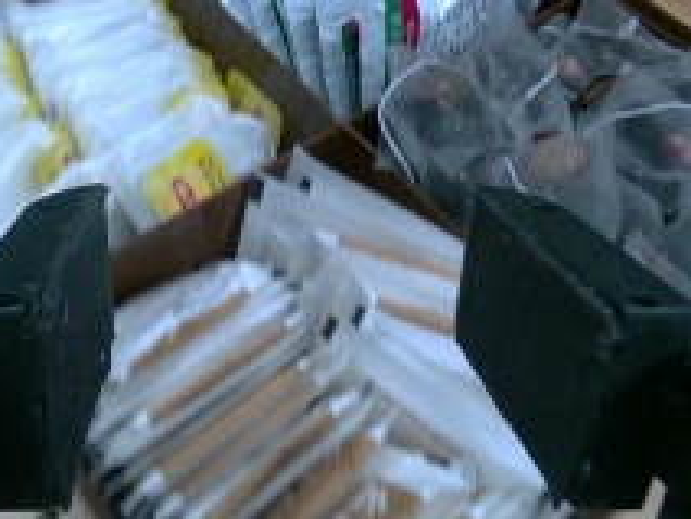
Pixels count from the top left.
- sensor-to-spot at pixel (x=633, y=24) distance: 27 cm
- farther from viewpoint the spot at pixel (x=415, y=63) vs the spot at pixel (x=210, y=341): the spot at pixel (x=415, y=63)
- the spot at pixel (x=487, y=161) depth (from camera): 22 cm
- the spot at pixel (x=405, y=233) depth estimate: 21 cm
- range to the spot at pixel (x=601, y=161): 22 cm
- the spot at pixel (x=8, y=217) observed depth: 20 cm
